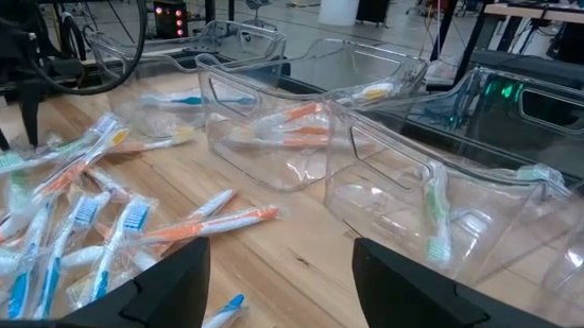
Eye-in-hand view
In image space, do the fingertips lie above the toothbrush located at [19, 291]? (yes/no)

yes

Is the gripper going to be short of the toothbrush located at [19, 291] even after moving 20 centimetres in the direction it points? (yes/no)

no

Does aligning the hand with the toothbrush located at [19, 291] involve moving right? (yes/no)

no

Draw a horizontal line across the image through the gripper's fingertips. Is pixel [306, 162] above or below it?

above

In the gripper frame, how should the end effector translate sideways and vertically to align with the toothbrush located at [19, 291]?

15.2 centimetres to the left and 7.5 centimetres down

